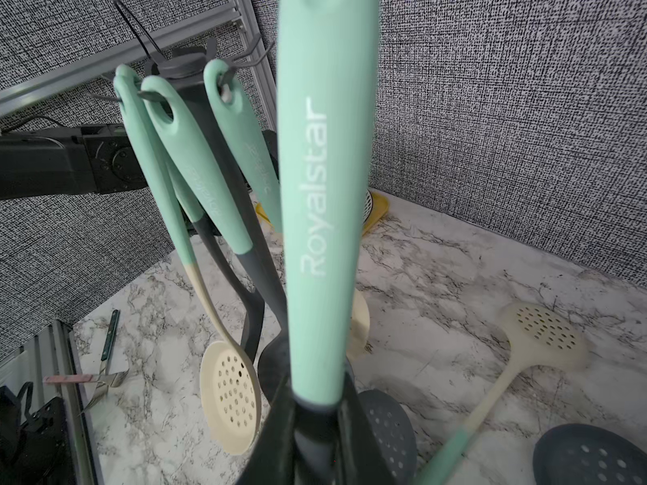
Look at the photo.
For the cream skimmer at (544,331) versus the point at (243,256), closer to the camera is the point at (243,256).
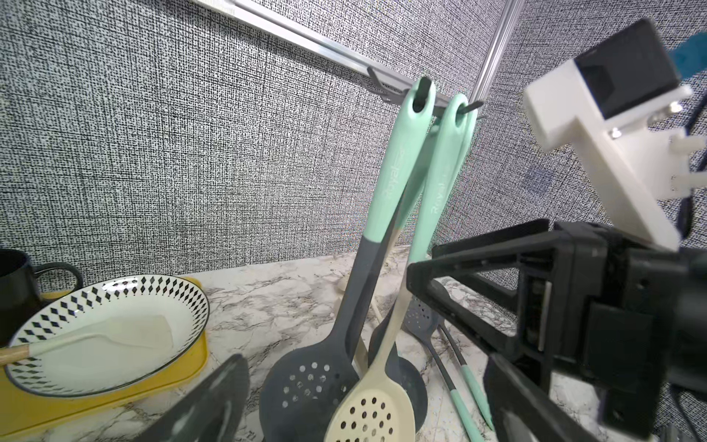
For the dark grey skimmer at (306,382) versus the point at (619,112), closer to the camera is the point at (619,112).
